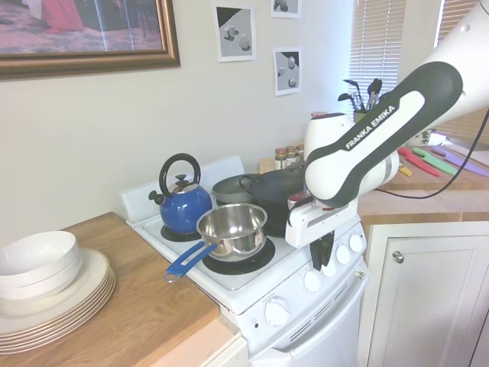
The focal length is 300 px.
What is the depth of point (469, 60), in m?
0.329
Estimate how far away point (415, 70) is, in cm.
36.2
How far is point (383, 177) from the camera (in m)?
0.492
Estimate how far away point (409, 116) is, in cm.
36.3
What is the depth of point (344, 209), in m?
0.664
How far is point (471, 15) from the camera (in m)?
0.339
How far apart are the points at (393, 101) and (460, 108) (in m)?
0.072
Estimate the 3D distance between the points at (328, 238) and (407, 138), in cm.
34.2
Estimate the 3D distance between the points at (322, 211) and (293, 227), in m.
0.075
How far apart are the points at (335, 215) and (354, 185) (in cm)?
22.2
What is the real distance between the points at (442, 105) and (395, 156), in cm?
16.9
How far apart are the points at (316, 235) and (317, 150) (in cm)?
22.0
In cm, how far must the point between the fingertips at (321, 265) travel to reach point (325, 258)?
2.2
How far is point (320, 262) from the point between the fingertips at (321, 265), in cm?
3.0
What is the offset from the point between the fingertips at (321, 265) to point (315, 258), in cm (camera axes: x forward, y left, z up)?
-2.2, 1.8, 2.1
